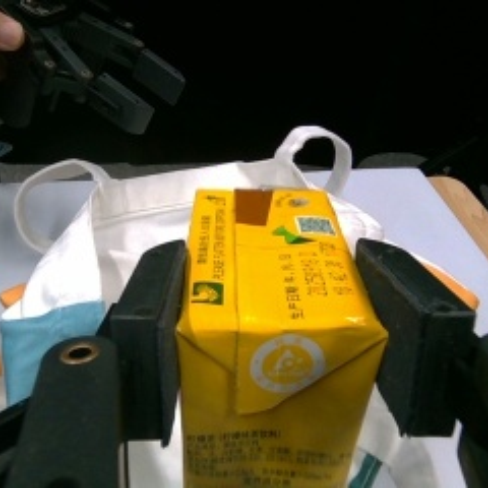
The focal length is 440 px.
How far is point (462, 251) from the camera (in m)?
0.45
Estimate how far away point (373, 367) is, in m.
0.08
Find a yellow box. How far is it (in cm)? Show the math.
Location: (279, 330)
Opposite edges: (177, 338), (385, 338)
Apparent size = 385 - 177 = 208 px
Physical size ≈ 3.4 cm
Depth = focal length · physical size / apparent size = 440 · 3.4 / 208 = 7.2 cm
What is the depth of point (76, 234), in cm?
26.5
